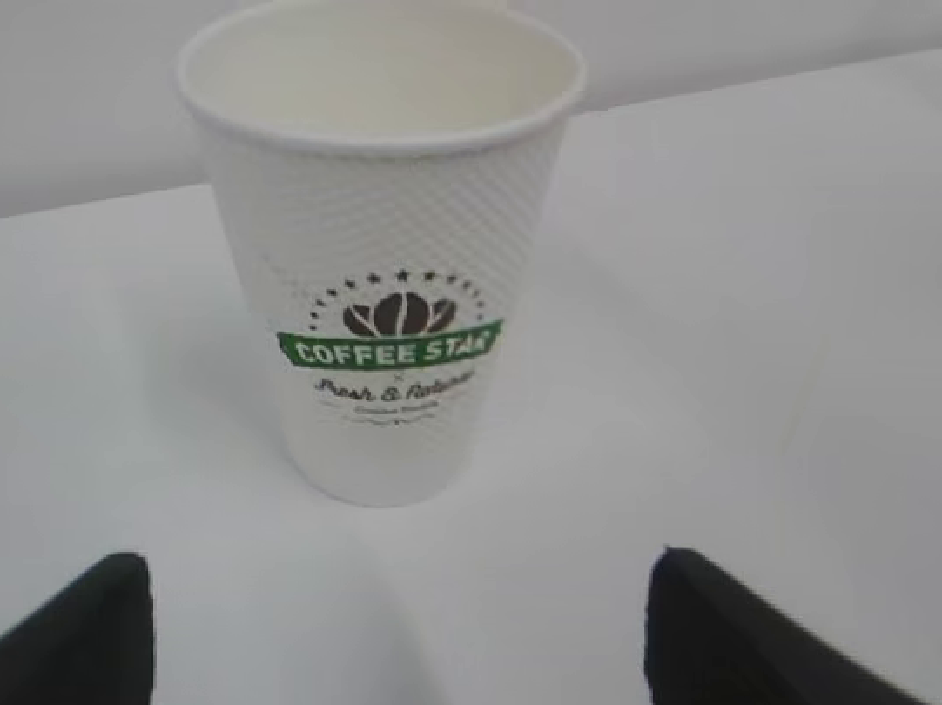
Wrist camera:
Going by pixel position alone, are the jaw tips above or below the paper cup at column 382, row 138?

below

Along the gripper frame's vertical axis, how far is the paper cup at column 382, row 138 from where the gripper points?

up: 59 millimetres

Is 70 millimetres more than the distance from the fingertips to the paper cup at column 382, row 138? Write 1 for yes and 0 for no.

0

